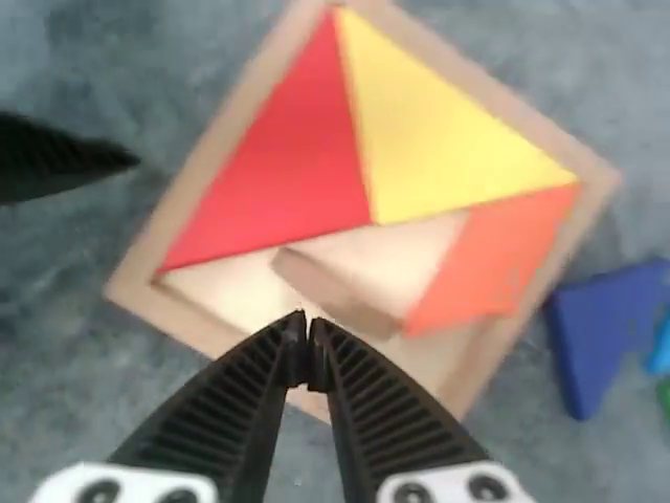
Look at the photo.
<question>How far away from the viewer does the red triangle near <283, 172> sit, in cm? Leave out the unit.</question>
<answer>14.9</answer>
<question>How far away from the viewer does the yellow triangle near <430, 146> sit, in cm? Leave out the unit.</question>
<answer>15.2</answer>
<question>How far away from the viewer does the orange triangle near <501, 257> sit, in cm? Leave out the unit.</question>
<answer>15.7</answer>
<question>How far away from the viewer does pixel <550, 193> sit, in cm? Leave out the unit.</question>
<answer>15.7</answer>
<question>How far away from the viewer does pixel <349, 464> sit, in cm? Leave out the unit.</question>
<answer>8.6</answer>
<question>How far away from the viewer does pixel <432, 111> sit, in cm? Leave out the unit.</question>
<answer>15.2</answer>
